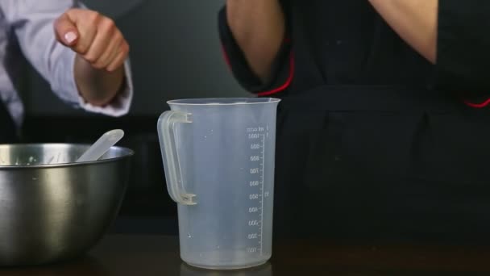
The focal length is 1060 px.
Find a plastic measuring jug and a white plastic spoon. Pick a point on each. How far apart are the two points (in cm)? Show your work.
Plastic measuring jug: pixel (222, 178), depth: about 100.2 cm
White plastic spoon: pixel (101, 145), depth: about 109.8 cm
Offset across the image: about 13.0 cm
Depth offset = 109.8 - 100.2 = 9.6 cm
Distance = sqrt(offset across the image^2 + depth offset^2) = sqrt(13.0^2 + 9.6^2) = 16.2 cm
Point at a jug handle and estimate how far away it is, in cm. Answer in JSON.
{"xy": [173, 155], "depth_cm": 99.5}
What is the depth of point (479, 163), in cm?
133.9
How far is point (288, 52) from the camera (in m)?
1.429
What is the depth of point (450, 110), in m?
1.334
